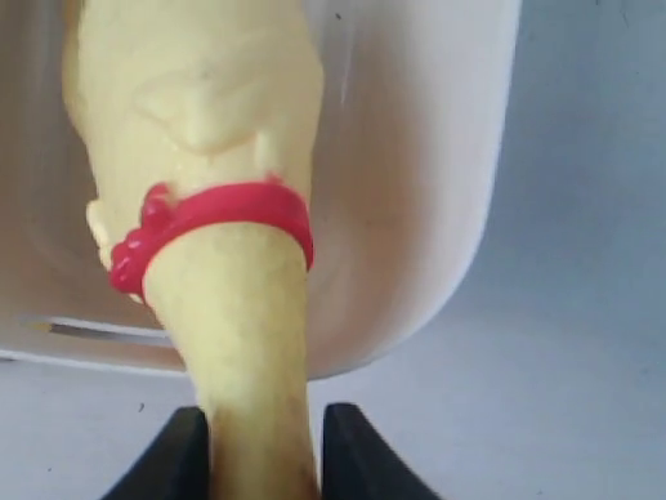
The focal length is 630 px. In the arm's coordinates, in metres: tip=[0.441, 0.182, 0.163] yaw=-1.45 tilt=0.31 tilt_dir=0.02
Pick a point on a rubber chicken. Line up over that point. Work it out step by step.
Rubber chicken: at (195, 96)
Where the gripper would land: (263, 450)
Gap right in the image ≈ -0.016 m
Gap up in the image ≈ 0.069 m
Image right, in the arm's axes = (cos(yaw), sin(yaw)) = (cos(-1.45), sin(-1.45)) = (0.121, -0.993)
Image up, in the arm's axes = (-sin(yaw), cos(yaw)) = (0.993, 0.121)
Move = gap right · image right + gap up · image up = -0.016 · (0.121, -0.993) + 0.069 · (0.993, 0.121) = (0.067, 0.024) m
New position = tip + move = (0.441, 0.182) + (0.067, 0.024) = (0.508, 0.206) m
Distance to move = √(0.067² + 0.024²) = 0.071 m
Already lined up (within 0.02 m)? 0.071 ≥ 0.02, so no
